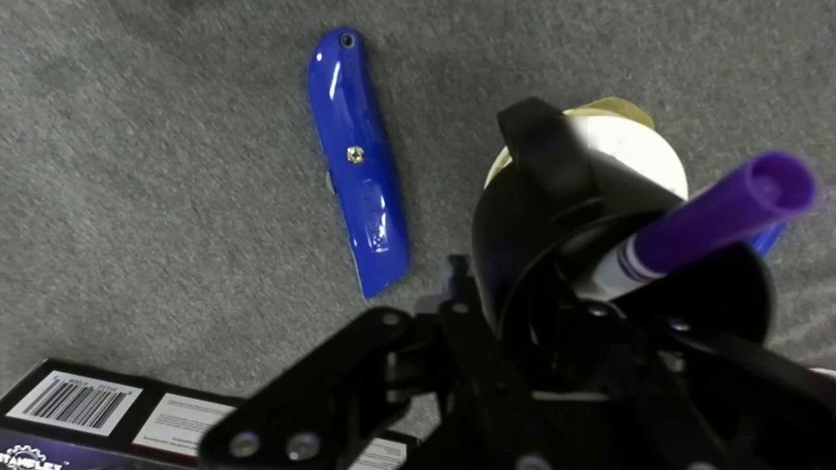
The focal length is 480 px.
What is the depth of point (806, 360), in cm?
31.9
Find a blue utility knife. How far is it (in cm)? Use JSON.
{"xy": [359, 170], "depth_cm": 25.1}
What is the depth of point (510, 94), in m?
0.250
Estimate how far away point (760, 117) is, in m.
0.258
